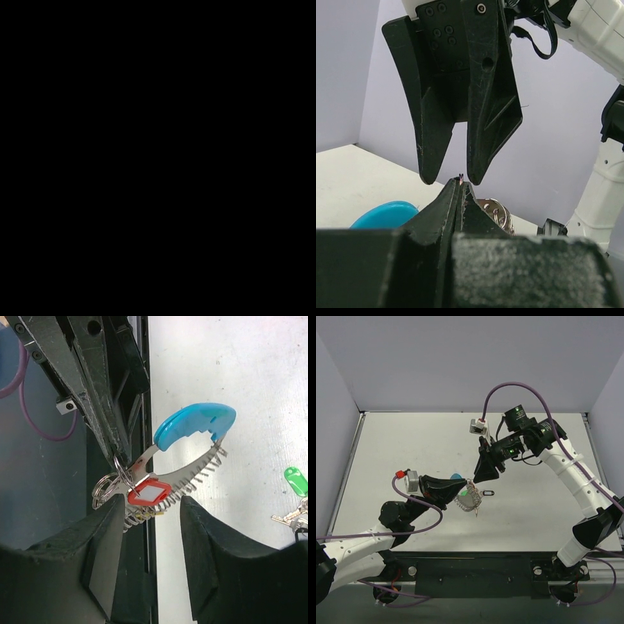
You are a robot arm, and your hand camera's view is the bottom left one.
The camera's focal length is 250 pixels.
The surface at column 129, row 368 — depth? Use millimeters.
around 190 mm
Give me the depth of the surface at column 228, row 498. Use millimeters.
around 419 mm
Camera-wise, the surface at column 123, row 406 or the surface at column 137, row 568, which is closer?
the surface at column 123, row 406
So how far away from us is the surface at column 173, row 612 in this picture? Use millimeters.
around 433 mm
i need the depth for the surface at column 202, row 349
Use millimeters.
around 477 mm
